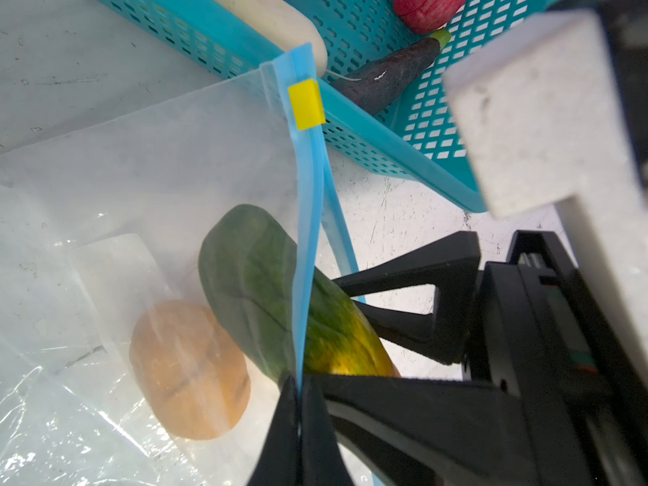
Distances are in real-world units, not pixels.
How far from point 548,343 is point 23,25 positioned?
0.293m

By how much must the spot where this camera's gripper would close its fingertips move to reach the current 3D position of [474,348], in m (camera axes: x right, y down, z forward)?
(0.078, -0.004, 0.040)

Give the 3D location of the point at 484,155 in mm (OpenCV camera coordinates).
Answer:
(32, -16, 58)

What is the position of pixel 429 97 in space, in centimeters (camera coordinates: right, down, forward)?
(9.7, -12.8, 26.4)

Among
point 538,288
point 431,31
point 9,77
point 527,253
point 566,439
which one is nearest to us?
point 566,439

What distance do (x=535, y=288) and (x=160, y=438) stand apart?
251 mm

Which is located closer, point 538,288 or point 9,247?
point 538,288

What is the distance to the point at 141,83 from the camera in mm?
178

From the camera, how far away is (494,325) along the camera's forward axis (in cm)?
9.8

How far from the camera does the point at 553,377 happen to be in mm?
76

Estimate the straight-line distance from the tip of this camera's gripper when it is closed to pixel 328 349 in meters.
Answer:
0.020

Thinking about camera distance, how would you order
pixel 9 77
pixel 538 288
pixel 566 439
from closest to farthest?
1. pixel 566 439
2. pixel 538 288
3. pixel 9 77

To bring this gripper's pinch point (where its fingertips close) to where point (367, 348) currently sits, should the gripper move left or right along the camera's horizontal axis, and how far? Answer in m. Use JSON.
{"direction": "right", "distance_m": 0.026}

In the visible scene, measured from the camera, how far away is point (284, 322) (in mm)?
105

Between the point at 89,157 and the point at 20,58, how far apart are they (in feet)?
0.202

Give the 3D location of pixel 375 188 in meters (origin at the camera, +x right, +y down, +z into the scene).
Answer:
(0.050, -0.052, 0.280)

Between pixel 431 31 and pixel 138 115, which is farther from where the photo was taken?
pixel 431 31

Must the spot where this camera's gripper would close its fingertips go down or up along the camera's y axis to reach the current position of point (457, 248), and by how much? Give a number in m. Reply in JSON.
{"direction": "up", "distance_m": 0.048}

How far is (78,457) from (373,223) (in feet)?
0.941

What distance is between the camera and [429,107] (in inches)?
10.24

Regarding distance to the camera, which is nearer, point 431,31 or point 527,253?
point 527,253

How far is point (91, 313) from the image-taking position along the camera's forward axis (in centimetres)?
17.3

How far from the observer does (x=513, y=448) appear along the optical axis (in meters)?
0.066

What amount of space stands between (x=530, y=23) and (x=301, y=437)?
0.317ft

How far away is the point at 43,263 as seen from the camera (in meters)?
0.159

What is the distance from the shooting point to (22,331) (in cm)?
15.6

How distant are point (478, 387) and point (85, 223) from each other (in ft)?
0.734
